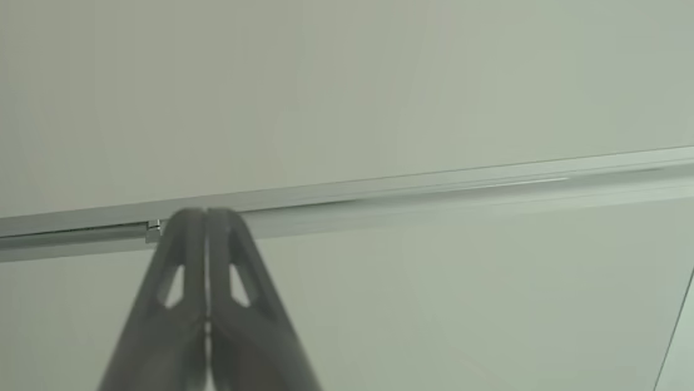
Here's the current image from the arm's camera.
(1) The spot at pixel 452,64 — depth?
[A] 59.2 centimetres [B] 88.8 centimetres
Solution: A
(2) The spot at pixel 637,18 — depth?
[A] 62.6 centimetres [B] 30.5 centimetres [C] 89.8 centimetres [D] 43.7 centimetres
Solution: A
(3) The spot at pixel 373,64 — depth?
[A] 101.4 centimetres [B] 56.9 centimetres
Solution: B
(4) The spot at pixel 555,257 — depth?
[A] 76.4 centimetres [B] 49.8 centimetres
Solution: A
